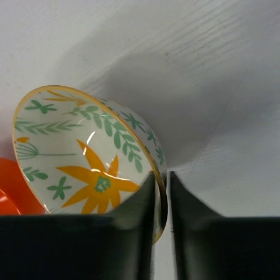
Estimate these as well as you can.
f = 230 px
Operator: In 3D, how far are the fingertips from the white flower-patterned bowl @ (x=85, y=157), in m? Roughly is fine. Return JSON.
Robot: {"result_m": 0.07}
